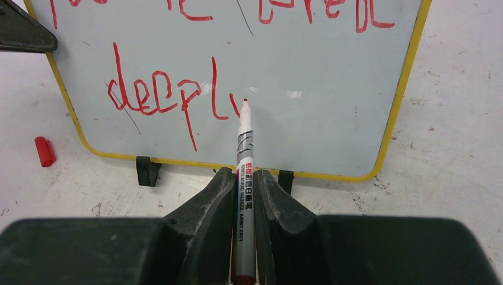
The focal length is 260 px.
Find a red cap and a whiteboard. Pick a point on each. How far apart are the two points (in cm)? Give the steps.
Red cap: pixel (44, 148), depth ≈ 30.6 cm
Whiteboard: pixel (304, 56), depth ≈ 18.8 cm
Difference in the image plane ≈ 29.5 cm
Depth difference = 30.6 - 18.8 = 11.8 cm
Straight-line distance = sqrt(difference in the image plane^2 + depth difference^2) = sqrt(29.5^2 + 11.8^2) = 31.8 cm
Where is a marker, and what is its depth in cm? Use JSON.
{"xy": [243, 255], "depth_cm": 10.1}
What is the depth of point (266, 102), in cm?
21.1
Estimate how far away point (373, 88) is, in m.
0.189
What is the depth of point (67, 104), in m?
0.250
